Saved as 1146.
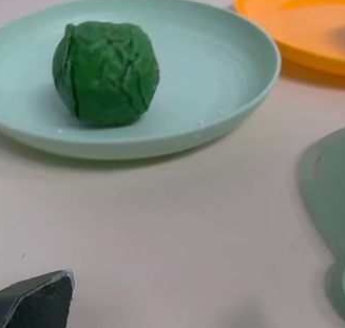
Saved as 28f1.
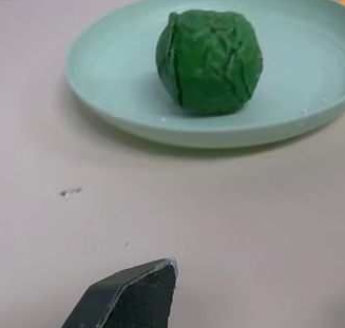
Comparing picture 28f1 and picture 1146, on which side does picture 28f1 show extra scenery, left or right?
Left
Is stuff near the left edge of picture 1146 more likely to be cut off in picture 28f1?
No
